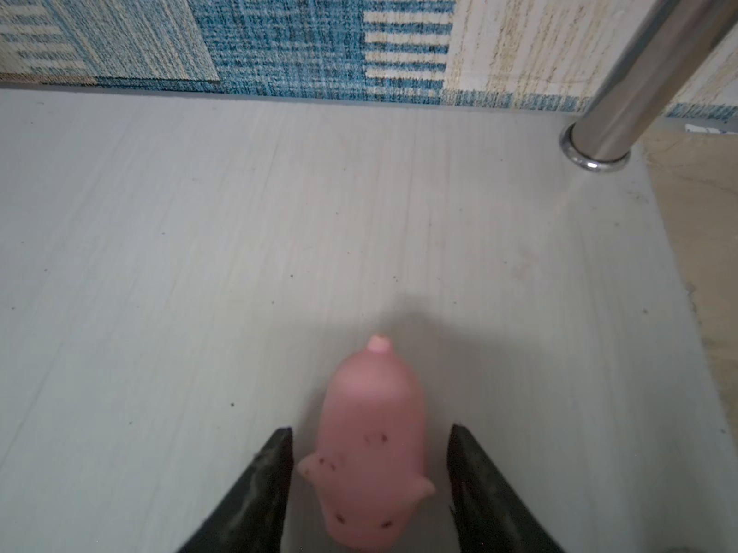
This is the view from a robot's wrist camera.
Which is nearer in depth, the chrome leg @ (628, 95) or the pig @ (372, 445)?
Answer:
the pig
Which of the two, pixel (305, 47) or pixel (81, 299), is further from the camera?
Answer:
pixel (305, 47)
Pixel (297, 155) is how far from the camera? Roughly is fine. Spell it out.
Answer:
fifteen centimetres
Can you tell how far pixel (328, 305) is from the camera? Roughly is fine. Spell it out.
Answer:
twelve centimetres
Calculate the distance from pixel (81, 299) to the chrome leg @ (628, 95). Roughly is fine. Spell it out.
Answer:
twenty-three centimetres
